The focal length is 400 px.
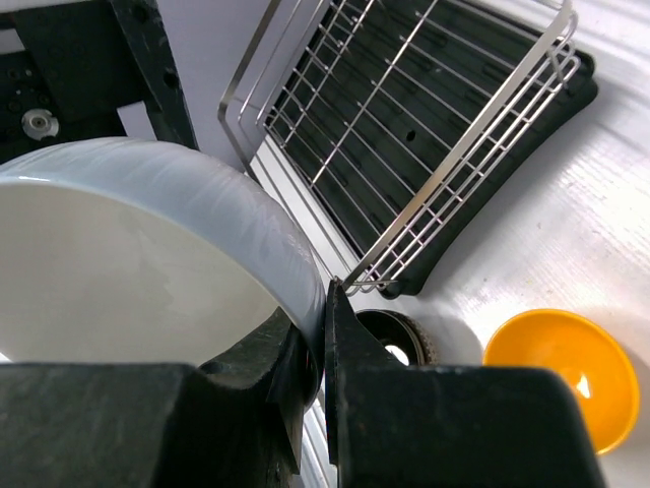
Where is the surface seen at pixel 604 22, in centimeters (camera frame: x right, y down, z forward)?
(25.5, -20.5, 37.0)

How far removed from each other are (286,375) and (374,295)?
45.9cm

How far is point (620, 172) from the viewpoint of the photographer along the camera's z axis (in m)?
0.345

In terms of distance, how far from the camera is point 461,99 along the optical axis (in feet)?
1.446

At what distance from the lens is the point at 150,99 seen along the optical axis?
197mm

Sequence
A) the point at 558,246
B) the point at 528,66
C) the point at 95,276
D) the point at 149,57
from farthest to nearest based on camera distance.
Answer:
the point at 558,246, the point at 528,66, the point at 149,57, the point at 95,276

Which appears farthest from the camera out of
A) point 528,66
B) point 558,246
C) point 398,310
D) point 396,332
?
point 398,310

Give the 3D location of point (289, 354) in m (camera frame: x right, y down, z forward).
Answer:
(-0.009, 0.023, 0.083)

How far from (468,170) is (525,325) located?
0.161 meters

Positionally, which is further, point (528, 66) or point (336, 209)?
point (336, 209)

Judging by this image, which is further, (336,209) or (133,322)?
(336,209)

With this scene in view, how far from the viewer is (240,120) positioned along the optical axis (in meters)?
0.658

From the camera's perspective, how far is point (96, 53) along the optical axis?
19.1cm

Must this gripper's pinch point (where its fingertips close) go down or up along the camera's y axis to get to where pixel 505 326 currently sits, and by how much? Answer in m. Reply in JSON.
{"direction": "down", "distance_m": 0.054}

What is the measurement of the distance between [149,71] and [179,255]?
3.87 inches

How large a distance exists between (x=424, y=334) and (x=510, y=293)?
0.095 m

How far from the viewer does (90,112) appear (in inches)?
7.94

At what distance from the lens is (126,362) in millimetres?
163

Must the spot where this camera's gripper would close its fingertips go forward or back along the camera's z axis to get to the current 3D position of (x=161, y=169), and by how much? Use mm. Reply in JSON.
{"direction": "back", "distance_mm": 55}

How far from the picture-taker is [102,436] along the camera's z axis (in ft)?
0.099

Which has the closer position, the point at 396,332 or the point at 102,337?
the point at 102,337

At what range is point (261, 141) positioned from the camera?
2.479 feet

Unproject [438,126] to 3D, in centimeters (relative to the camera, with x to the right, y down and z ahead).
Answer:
(12.2, -13.3, 46.0)

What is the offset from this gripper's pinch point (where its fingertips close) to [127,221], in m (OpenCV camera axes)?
(-0.071, -0.026, -0.002)

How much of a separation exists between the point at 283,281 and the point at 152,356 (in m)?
0.099

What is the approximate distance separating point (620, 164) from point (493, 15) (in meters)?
0.202

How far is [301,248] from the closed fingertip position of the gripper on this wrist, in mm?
37
